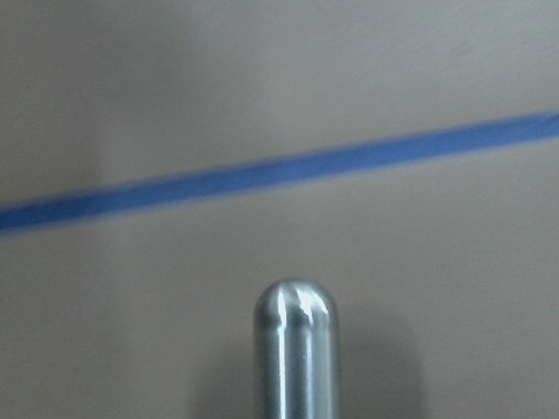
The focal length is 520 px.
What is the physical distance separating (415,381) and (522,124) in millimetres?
115

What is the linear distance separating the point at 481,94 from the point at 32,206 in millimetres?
193

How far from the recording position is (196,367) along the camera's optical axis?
0.206 metres

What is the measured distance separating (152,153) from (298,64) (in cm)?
7.2

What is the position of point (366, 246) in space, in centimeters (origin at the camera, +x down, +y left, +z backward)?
(1.5, -3.6, -21.3)

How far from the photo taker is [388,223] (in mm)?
214

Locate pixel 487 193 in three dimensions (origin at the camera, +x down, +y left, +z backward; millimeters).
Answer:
(-7, -86, -217)

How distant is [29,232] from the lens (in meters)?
0.209

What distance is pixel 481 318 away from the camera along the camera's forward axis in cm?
21.2

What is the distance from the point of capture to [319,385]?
143 mm

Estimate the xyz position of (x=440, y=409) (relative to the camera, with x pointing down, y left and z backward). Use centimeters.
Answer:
(7.9, -6.4, -20.7)

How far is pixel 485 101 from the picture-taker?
0.220 meters

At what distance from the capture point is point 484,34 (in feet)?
0.729

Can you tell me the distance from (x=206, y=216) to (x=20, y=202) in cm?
7.7

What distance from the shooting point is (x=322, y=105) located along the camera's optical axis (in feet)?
0.710

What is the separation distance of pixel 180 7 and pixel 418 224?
0.135 metres

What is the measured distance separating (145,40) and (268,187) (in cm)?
8.1

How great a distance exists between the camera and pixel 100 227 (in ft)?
0.689
